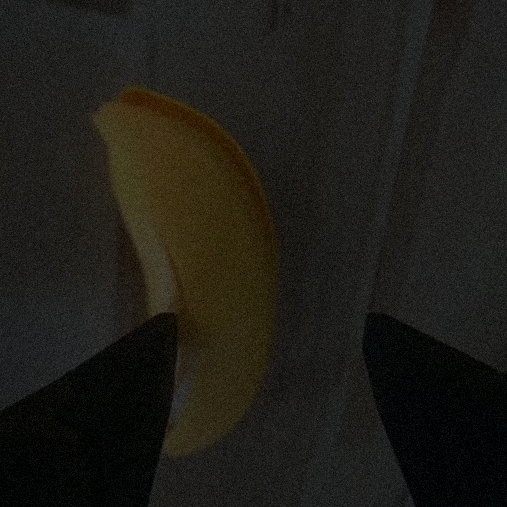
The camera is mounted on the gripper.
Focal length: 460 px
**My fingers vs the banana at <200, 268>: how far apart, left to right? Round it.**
Left 2 centimetres

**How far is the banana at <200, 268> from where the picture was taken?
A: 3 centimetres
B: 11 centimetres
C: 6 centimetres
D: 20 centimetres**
B: 11 centimetres

